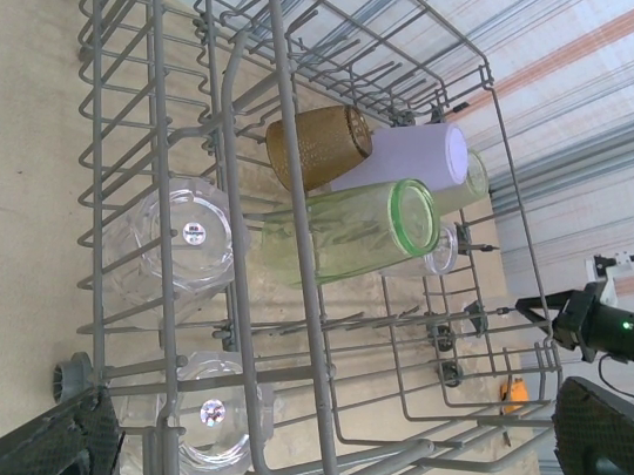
Q: Is pixel (109,377) farther from the camera than pixel (439,271), or is it the other way around?
A: Pixel (439,271).
Q: Okay, how far behind pixel (453,148) does pixel (609,177) sit? Round it.
A: Approximately 41 cm.
Q: distance camera pixel (591,119)
Round it.
A: Approximately 78 cm.
Q: Find the distance between pixel (552,116) and the camera. Round it.
A: Approximately 78 cm.
Q: what is distance of pixel (527,287) to the camera
Round it.
A: Approximately 91 cm.
